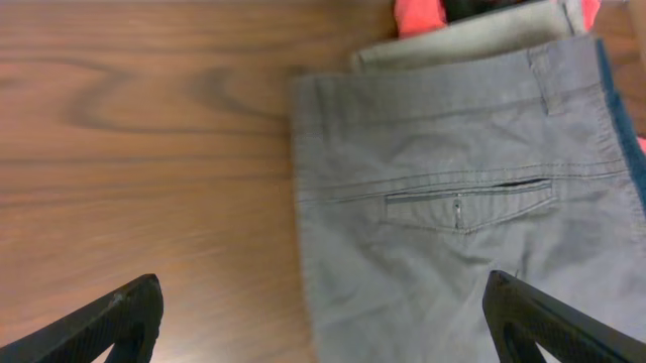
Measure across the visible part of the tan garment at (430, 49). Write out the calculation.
Real size ~ 16.7 cm
Edges: (353, 69), (565, 16)
Apparent size = sqrt((565 - 353)**2 + (69 - 16)**2) = 219 px
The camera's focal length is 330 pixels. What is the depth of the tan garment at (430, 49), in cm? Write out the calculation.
Distance from the camera = focal length * real size / apparent size = 330 * 16.7 / 219 = 25.2 cm
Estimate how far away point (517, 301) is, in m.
0.078
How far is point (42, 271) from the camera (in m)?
0.215
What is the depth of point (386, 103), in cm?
24.4
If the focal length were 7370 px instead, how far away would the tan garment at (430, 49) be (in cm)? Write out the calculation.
Distance from the camera = focal length * real size / apparent size = 7370 * 16.7 / 219 = 562.0 cm
